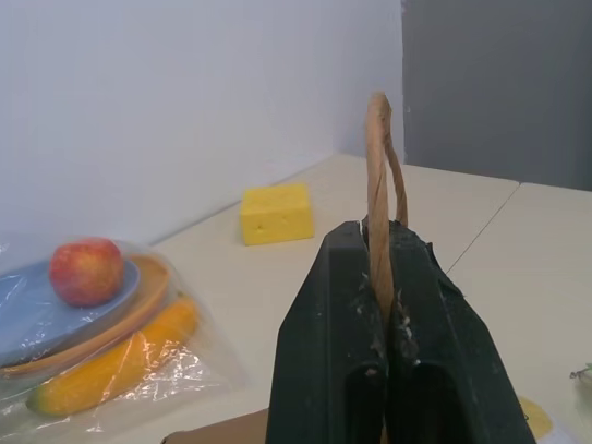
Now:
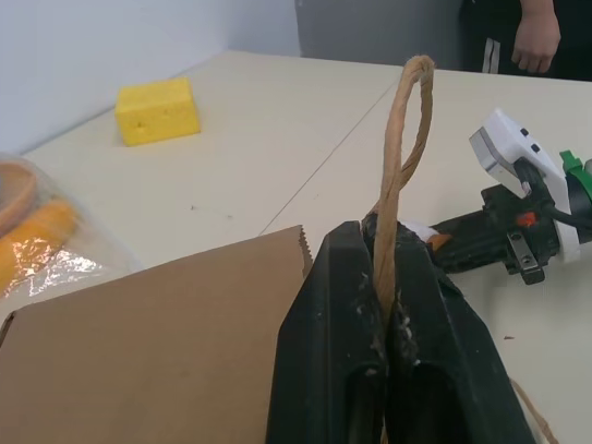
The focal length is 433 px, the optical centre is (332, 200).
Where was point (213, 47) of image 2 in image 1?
[326, 151]
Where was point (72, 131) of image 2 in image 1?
[197, 225]
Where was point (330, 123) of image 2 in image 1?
[443, 240]
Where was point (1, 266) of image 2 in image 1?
[134, 366]
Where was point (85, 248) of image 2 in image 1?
[204, 352]
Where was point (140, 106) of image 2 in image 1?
[262, 210]
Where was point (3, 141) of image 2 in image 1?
[142, 231]
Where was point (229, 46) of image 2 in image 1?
[340, 150]
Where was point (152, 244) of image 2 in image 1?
[266, 356]
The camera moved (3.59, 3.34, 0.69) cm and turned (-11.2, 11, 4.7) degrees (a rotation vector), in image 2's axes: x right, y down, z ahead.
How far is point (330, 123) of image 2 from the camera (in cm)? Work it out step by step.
Same point in image 1: (443, 240)
Lens distortion: small
Without the rotation = (443, 240) rotated by (11.2, -11, -4.7) degrees = (357, 149)
Parallax in x = 357 - 330 = 27 px
Pixels from centre = 357 - 332 = 25 px
Depth = (focal length · move right - pixels from centre · move ahead) / parallax = (433 · 3.59 - 25 · 0.69) / 27 = (1554.47 - 17.25) / 27 = 1537.22 / 27 = 56.9 cm
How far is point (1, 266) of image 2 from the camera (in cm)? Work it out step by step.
Same point in image 1: (134, 366)
Lens distortion: small
Without the rotation = (134, 366) rotated by (11.2, -11, -4.7) degrees = (51, 307)
Parallax in x = 51 - 1 = 50 px
Pixels from centre = 51 - 332 = -281 px
Depth = (focal length · move right - pixels from centre · move ahead) / parallax = (433 · 3.59 - (-281) · 0.69) / 50 = (1554.47 - (-193.89)) / 50 = 1748.36 / 50 = 35.0 cm
